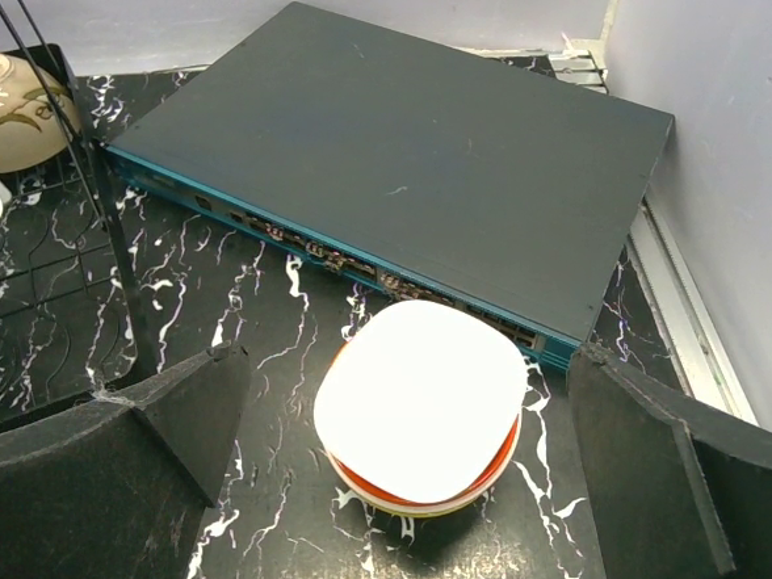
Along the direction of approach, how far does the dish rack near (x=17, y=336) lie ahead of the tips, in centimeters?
17.0 centimetres.
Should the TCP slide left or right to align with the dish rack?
Left.
